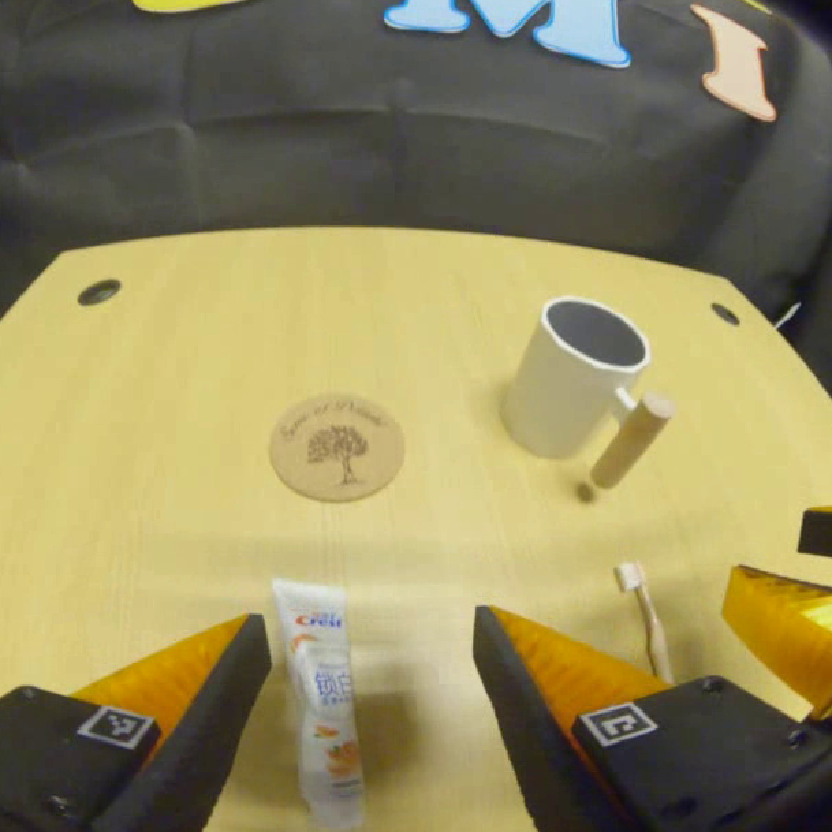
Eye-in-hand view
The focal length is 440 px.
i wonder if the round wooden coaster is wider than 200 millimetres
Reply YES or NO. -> NO
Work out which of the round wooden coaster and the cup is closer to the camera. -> the cup
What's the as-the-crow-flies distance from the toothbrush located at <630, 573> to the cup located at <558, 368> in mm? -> 166 millimetres
